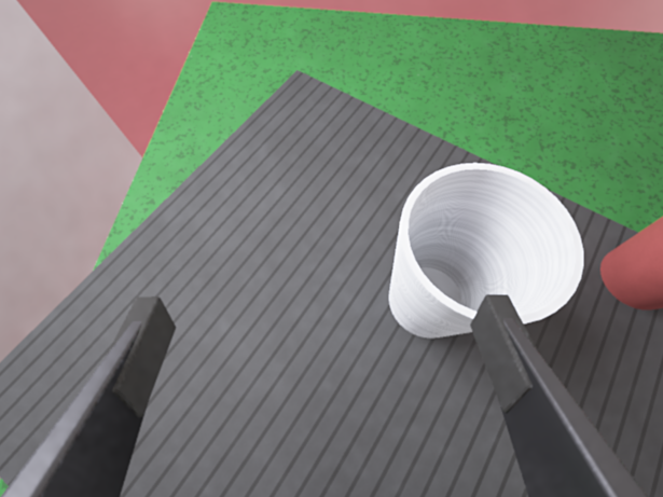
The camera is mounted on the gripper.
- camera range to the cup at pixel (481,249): 20 cm.
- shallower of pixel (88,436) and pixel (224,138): Pixel (88,436).
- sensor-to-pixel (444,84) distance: 32 cm.
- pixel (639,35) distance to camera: 35 cm.
